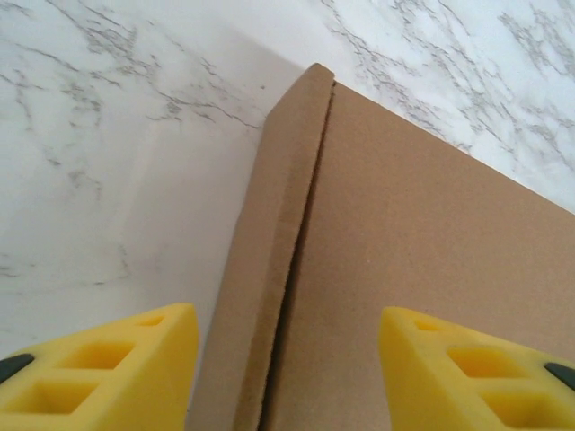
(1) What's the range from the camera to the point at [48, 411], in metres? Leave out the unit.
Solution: 0.060
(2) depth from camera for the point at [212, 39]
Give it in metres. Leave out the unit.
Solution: 0.162
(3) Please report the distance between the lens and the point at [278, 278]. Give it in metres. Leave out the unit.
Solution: 0.104
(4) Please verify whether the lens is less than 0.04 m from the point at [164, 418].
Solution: No
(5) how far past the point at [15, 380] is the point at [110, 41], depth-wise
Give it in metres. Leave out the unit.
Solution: 0.084
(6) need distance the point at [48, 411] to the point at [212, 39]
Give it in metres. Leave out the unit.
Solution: 0.154
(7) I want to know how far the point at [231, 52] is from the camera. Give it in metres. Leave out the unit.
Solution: 0.166
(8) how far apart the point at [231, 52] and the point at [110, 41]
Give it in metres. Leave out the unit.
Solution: 0.052
